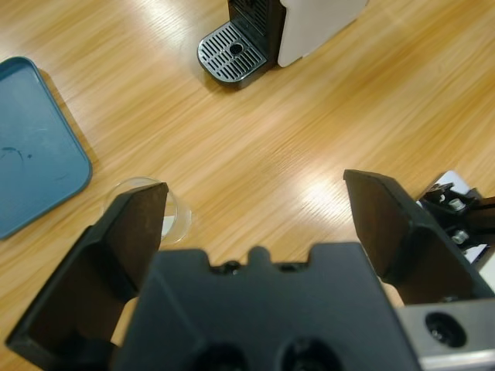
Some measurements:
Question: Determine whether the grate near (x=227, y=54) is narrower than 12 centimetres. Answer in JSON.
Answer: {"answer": true}

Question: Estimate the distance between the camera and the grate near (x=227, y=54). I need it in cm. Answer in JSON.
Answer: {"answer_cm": 31.8}

